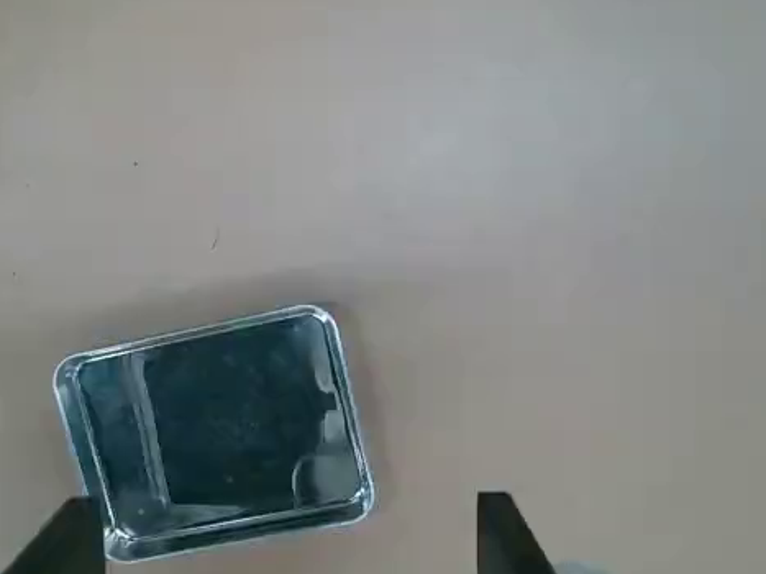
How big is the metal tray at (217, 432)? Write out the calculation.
True span ≈ 26.5 cm
Edges: (79, 468), (353, 407)
Apparent span = sqrt((353 - 79)^2 + (468 - 407)^2) = 281 px
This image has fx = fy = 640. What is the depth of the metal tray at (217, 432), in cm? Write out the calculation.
Distance from the camera = focal length * true span / apparent span = 640 * 26.5 / 281 = 60.4 cm
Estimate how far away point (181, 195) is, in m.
0.568
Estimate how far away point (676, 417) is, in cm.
55.8
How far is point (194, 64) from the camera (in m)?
0.554
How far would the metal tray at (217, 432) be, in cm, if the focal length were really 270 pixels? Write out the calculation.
Distance from the camera = focal length * true span / apparent span = 270 * 26.5 / 281 = 25.5 cm
